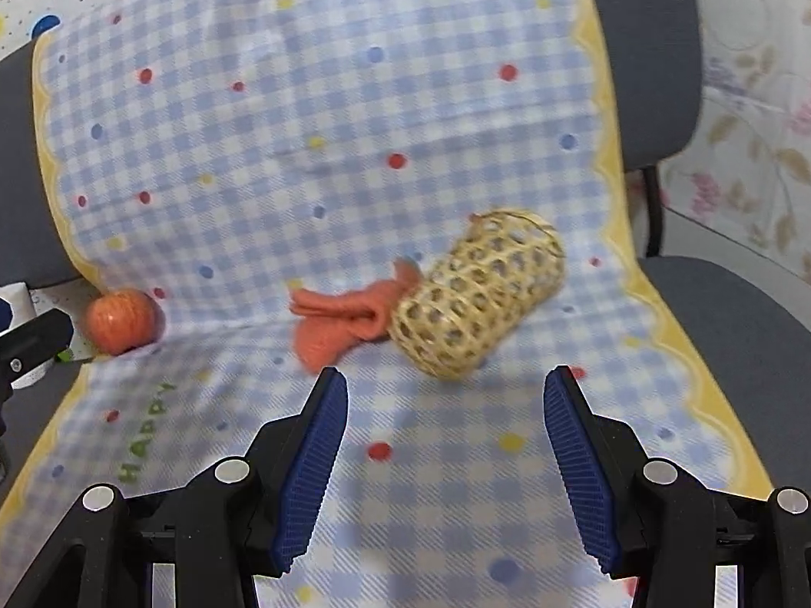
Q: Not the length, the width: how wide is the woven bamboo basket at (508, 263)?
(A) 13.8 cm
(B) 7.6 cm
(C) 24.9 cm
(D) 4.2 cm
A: (B) 7.6 cm
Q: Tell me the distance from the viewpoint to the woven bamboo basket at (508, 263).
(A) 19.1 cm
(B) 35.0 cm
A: (B) 35.0 cm
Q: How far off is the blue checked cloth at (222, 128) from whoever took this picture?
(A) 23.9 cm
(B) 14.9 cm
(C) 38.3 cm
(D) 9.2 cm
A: (C) 38.3 cm
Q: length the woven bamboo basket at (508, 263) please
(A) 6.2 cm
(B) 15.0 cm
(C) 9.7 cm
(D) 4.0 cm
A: (B) 15.0 cm
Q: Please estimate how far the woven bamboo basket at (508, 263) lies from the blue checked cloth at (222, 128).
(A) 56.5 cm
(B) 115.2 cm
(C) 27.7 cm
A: (C) 27.7 cm
